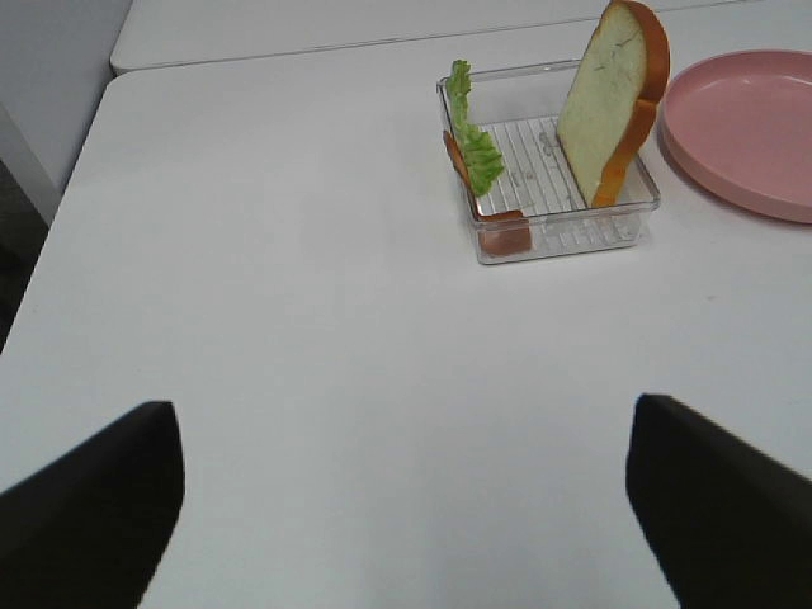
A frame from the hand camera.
Q: What direction should the gripper shift laterally to get closer to the lettuce?
A: right
Q: The orange crust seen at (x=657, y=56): which way does the lettuce have to move to get there, right or left?
A: right
Q: Which sideways direction is toward the bread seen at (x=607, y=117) for the gripper, left or right?
A: right
